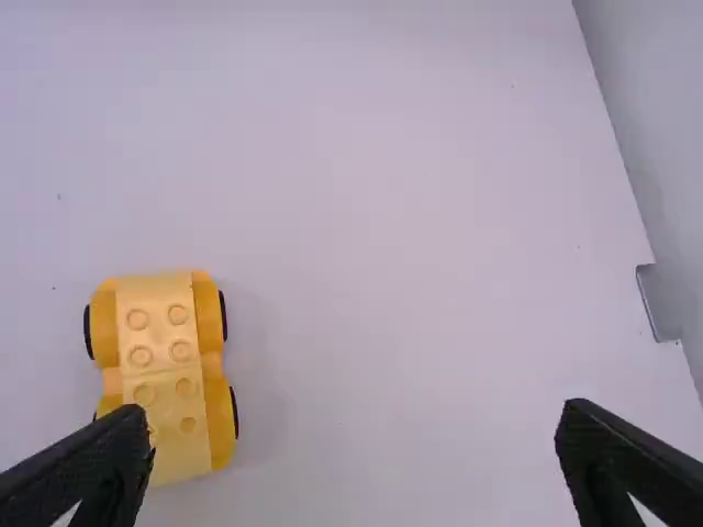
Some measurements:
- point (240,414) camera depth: 0.224 m
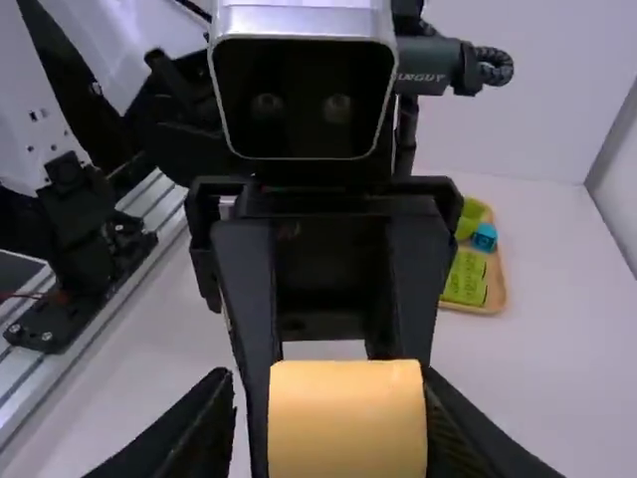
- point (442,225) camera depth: 0.129 m
